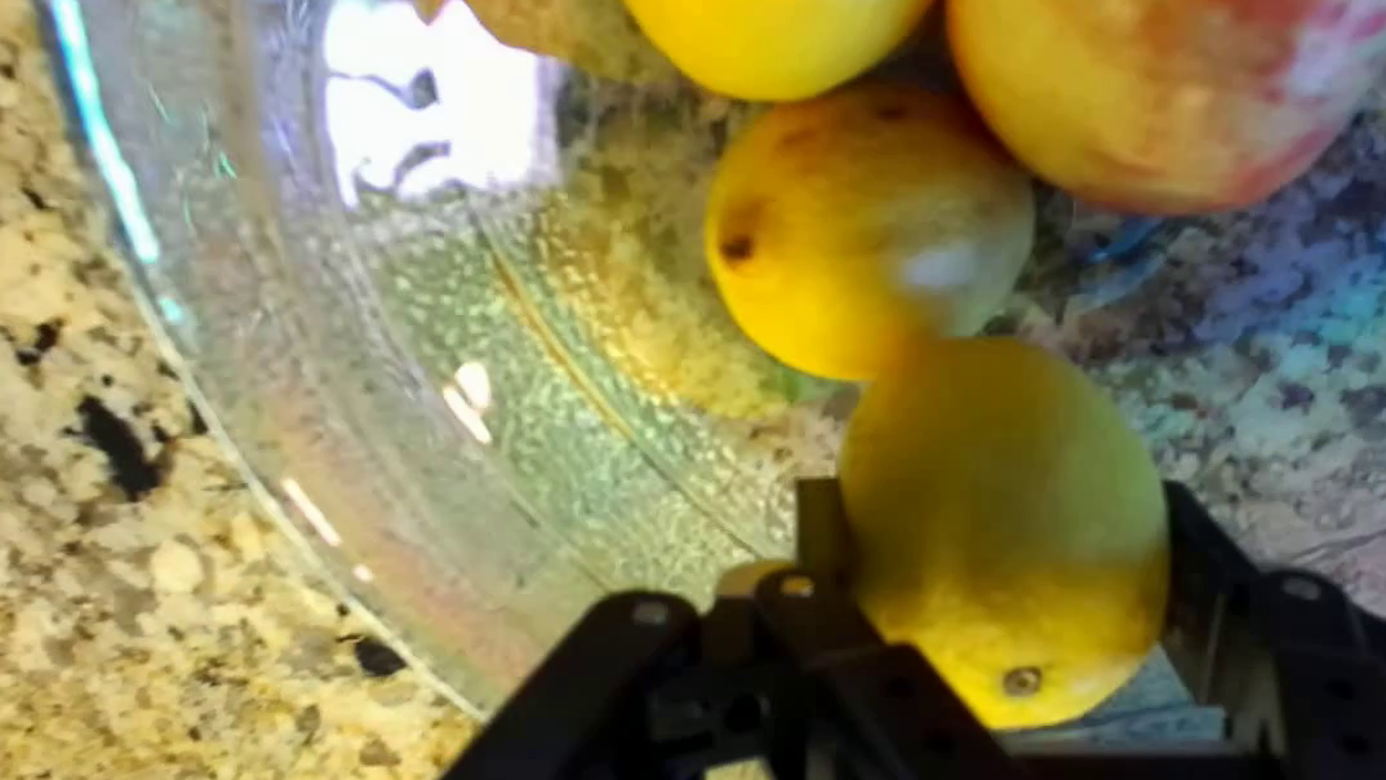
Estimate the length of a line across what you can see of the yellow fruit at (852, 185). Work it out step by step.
Physical span ≈ 4.5 cm
Opposite edges: (815, 100), (916, 332)
Span in the image = √((916 − 815)² + (332 − 100)²) = 253 px
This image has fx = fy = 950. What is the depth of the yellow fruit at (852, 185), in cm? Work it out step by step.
Distance = focal length × physical span / span in the image = 950 × 4.5 / 253 = 16.9 cm
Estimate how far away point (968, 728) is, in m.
0.090
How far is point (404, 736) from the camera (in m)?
0.309
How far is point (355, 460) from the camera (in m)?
0.171
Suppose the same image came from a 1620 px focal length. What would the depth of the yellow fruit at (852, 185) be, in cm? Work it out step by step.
Distance = focal length × physical span / span in the image = 1620 × 4.5 / 253 = 28.8 cm
